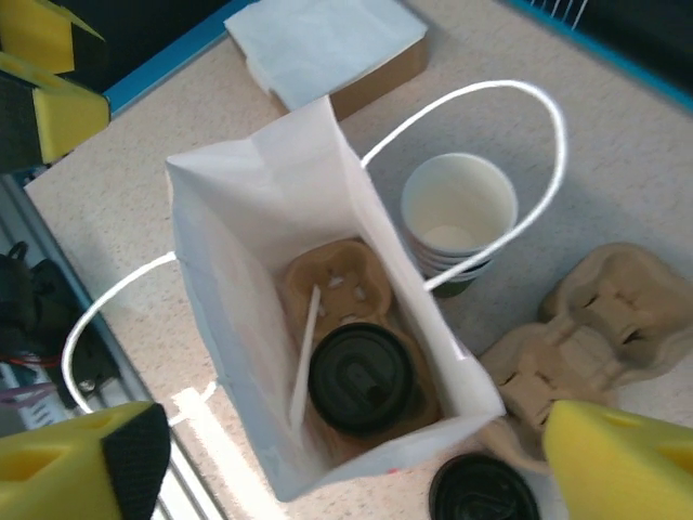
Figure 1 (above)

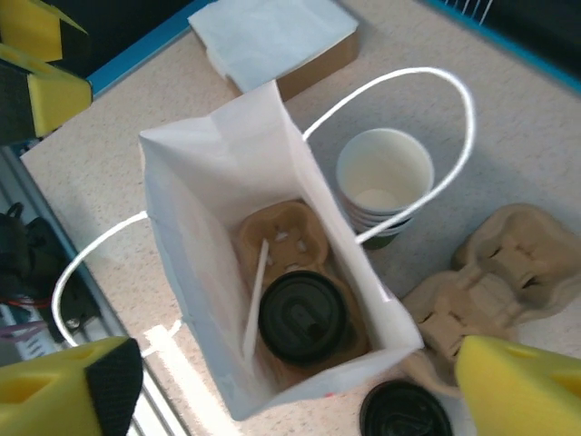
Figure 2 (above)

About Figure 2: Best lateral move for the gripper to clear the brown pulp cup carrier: left.
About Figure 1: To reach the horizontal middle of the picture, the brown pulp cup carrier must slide left.
